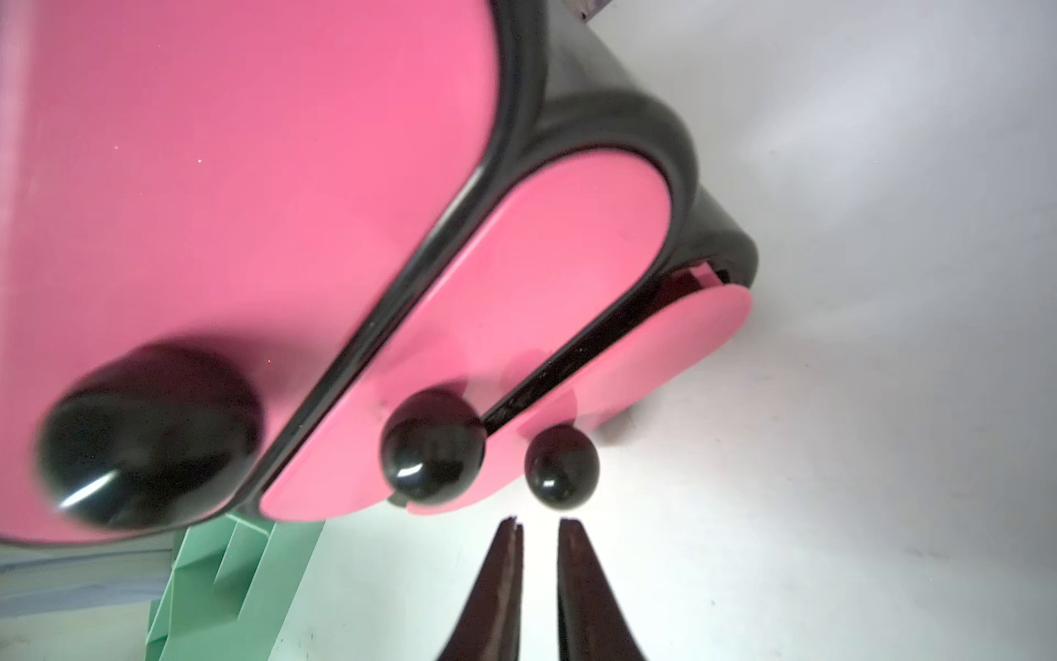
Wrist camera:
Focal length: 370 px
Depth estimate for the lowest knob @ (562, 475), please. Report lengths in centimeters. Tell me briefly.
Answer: I'd estimate 12.7 cm.
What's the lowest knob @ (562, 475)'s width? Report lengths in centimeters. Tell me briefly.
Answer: Probably around 2.6 cm.
